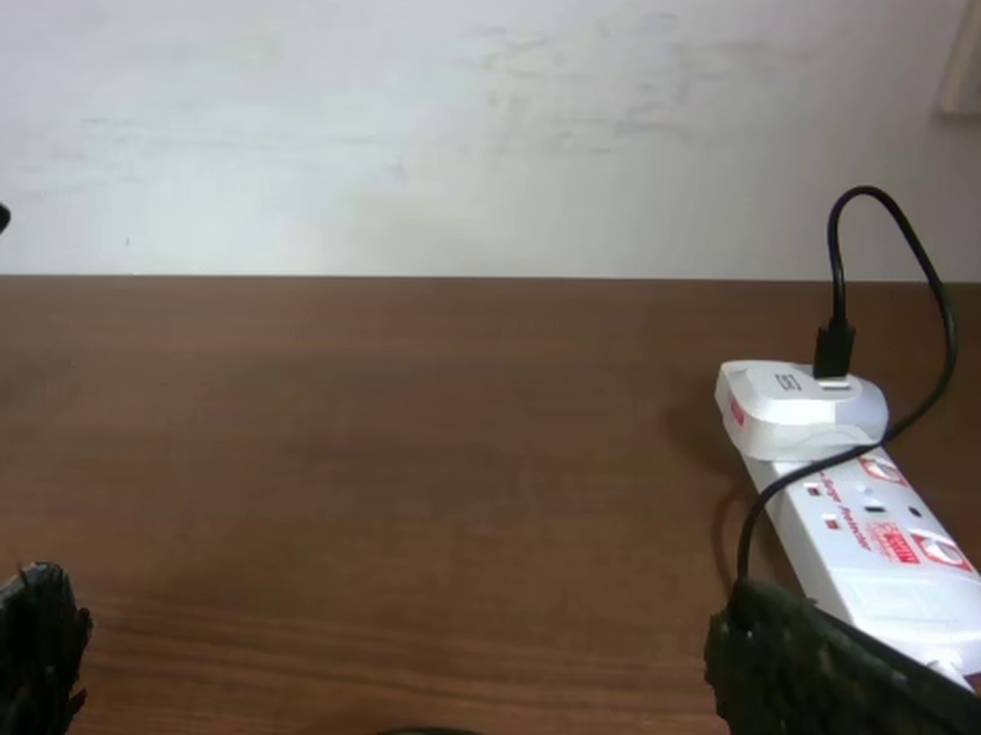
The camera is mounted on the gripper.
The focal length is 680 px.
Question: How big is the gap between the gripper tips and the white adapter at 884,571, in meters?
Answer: 0.271 m

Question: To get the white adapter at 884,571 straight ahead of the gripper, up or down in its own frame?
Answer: down

